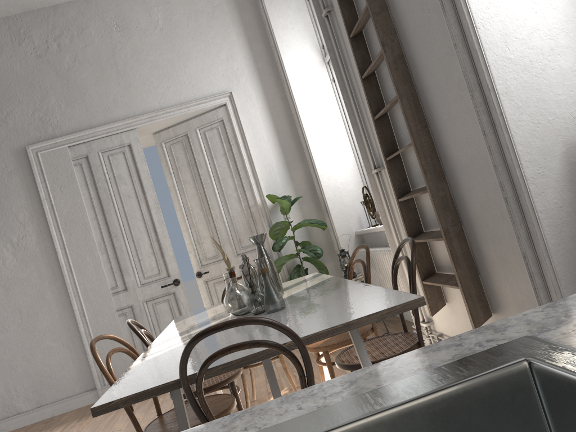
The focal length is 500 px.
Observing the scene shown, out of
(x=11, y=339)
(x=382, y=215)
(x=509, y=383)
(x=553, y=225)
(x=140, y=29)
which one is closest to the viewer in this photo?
(x=509, y=383)

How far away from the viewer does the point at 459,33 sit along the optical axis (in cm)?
200

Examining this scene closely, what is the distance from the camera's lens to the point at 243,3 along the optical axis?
19.6ft

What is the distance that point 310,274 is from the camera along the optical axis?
375 centimetres

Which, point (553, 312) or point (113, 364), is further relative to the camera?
point (113, 364)

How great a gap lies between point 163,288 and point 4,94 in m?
2.82

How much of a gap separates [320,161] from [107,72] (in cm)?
266

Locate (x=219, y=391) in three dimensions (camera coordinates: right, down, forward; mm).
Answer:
(-463, 1161, 3378)

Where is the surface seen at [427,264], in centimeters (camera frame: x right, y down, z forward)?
(84, 27, 300)

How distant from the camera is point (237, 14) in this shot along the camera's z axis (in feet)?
19.5

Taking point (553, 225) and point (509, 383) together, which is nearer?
point (509, 383)

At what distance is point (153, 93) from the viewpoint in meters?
5.78

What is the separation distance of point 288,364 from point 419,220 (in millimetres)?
2129

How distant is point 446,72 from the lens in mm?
2223

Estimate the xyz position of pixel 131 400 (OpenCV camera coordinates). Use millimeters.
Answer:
(-476, 548, 1520)

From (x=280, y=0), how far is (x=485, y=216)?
429 centimetres

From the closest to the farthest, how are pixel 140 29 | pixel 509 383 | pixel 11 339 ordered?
pixel 509 383
pixel 11 339
pixel 140 29

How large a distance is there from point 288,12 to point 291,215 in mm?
2300

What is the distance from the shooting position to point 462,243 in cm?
249

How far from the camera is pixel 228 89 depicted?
19.3 ft

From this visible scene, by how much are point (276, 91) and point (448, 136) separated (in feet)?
12.6

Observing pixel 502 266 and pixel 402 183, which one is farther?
pixel 402 183

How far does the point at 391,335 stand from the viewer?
2.61 meters
